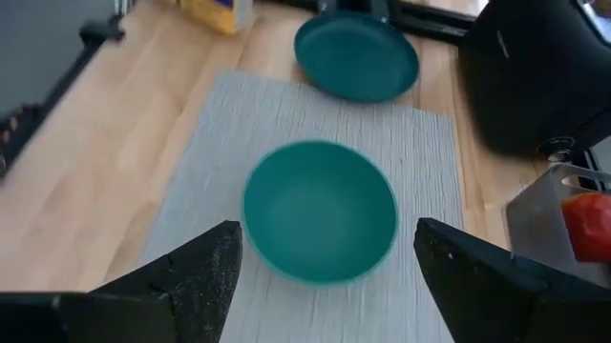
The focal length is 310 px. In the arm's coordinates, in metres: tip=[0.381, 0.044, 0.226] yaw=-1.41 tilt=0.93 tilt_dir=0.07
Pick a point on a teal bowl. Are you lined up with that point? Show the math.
Teal bowl: at (320, 210)
Going straight down, the gripper lands at: (283, 318)
Gap right in the picture ≈ 0.036 m
Gap up in the picture ≈ 0.112 m
Picture right, in the arm's axes = (cos(yaw), sin(yaw)) = (cos(-1.41), sin(-1.41)) = (0.160, -0.987)
Picture up, in the arm's axes = (-sin(yaw), cos(yaw)) = (0.987, 0.160)
Move = gap right × picture right + gap up × picture up = 0.036 × (0.160, -0.987) + 0.112 × (0.987, 0.160) = (0.116, -0.018) m
New position = tip + move = (0.381, 0.044) + (0.116, -0.018) = (0.497, 0.026) m
Distance to move = √(0.116² + (-0.018)²) = 0.117 m
Lined up (within 0.02 m)? 0.117 ≥ 0.02, so no
